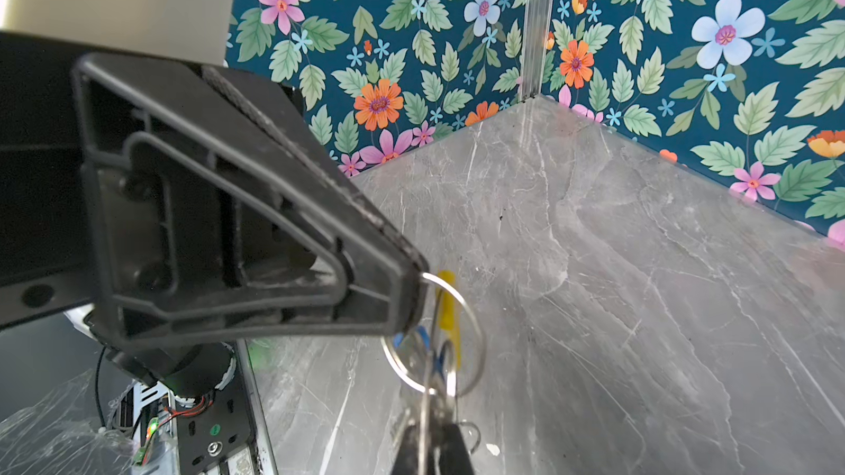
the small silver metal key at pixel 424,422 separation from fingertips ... 1.2 centimetres
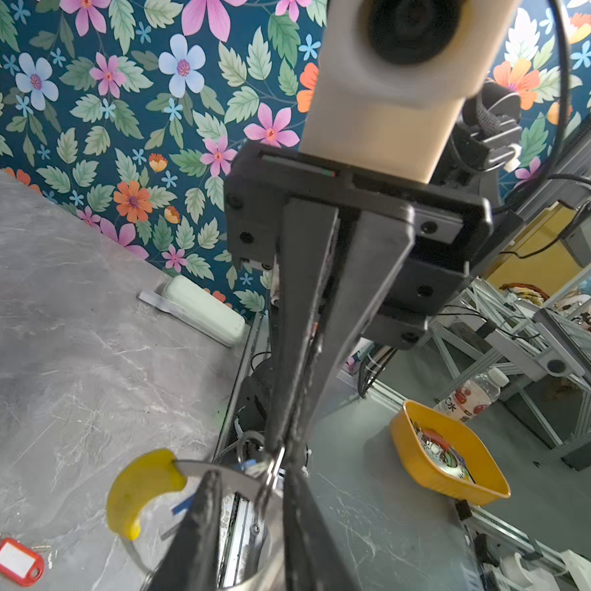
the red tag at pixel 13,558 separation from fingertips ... 33.6 centimetres
